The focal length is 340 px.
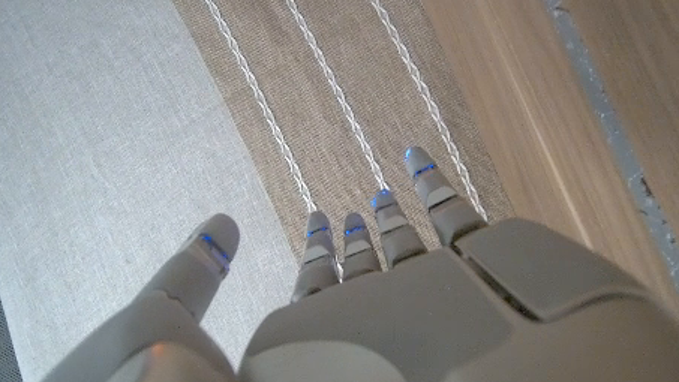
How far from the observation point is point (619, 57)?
176 mm

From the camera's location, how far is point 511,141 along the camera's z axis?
360mm

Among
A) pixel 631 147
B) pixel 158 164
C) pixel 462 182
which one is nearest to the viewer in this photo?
pixel 631 147

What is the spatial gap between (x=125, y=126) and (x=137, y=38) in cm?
13.0

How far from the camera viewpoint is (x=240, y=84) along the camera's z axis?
0.505m

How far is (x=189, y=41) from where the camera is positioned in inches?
20.56

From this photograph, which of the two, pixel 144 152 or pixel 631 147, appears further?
pixel 144 152

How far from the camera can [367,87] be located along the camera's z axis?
1.548 ft

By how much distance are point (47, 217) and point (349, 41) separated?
0.547m

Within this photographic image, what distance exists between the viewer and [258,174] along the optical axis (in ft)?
1.622

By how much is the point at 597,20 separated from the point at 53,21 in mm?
750

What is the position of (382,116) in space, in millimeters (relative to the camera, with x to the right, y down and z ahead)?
(61, -96, 467)

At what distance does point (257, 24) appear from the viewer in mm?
504

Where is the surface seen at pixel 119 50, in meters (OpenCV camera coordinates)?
(-0.351, -0.207, 0.545)

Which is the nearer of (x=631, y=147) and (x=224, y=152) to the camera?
(x=631, y=147)

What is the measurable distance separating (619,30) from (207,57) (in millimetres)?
501

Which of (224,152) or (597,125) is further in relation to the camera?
(224,152)

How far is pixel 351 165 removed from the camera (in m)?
0.471

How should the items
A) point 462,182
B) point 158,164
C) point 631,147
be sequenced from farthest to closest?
point 158,164 → point 462,182 → point 631,147

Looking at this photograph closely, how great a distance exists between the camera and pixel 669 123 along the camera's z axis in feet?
0.534

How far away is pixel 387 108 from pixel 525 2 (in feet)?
0.796

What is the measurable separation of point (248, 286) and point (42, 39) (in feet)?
1.697

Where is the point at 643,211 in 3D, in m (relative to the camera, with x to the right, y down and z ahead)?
(0.193, 0.012, 0.207)
